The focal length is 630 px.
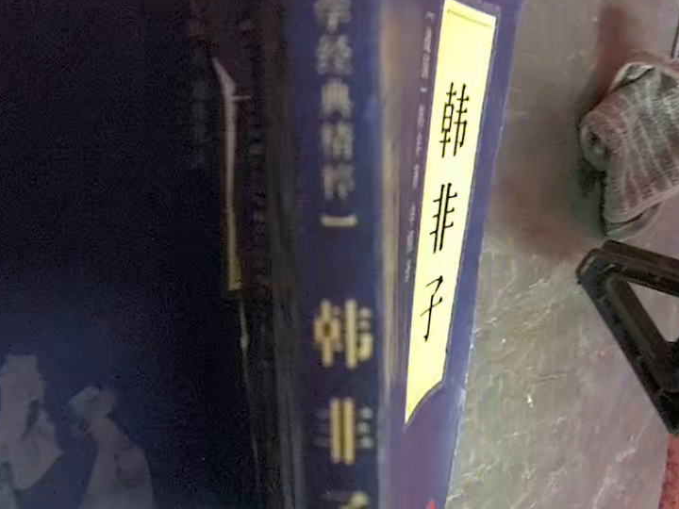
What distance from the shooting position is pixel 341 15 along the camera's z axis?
0.201 feet

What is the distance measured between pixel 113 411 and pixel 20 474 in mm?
24

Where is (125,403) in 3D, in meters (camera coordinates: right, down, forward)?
(-0.053, 0.035, 0.161)

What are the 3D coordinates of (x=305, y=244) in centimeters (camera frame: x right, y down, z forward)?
(-0.4, -0.1, 6.6)

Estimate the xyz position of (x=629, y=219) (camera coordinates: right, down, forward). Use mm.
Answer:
(195, -23, 425)

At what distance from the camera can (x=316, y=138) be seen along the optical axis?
0.064 meters

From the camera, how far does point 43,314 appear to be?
142 millimetres

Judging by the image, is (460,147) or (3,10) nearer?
(3,10)

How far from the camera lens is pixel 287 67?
2.47 inches

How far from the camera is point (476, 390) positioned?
36.1cm

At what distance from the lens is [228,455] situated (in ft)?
0.617

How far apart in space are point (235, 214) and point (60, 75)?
5.6cm

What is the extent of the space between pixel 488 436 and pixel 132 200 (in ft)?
0.943

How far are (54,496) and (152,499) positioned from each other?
0.027m

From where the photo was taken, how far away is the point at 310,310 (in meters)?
0.067

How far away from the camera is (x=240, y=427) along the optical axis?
0.624 feet

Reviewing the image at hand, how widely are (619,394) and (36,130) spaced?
1.758 feet

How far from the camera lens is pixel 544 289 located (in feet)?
1.356

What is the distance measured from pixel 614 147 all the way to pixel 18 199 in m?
0.371
